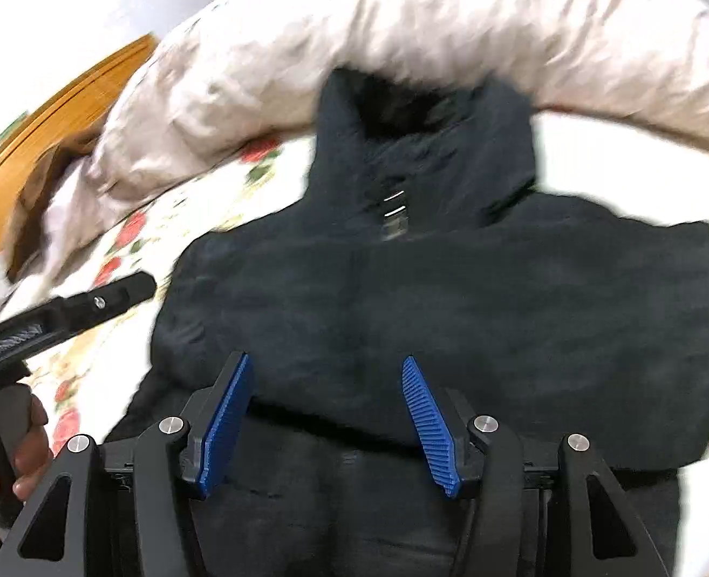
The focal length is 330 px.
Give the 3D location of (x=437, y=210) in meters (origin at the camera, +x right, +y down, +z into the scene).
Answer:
(0.072, -0.065, 0.273)

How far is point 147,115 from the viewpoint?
0.51 metres

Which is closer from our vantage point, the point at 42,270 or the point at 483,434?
the point at 483,434

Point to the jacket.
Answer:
(436, 292)

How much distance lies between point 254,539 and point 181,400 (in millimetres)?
136

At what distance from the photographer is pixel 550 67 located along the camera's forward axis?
0.33m

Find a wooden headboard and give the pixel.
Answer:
[59, 114]

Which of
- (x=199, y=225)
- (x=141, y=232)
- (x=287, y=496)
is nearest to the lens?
(x=287, y=496)

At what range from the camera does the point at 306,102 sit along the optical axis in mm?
493

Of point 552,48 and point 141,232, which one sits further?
point 141,232

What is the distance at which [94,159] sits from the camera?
0.54 meters

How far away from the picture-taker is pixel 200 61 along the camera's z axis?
46.0 centimetres

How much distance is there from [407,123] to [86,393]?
574mm

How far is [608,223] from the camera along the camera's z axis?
21.1cm

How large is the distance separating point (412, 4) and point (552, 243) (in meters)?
0.43

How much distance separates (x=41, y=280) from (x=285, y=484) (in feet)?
2.71

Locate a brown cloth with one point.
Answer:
(37, 195)

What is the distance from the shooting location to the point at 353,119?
34.9 centimetres

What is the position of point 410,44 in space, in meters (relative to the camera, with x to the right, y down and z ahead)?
(0.094, -0.364, 0.399)

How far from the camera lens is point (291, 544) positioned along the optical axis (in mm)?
156
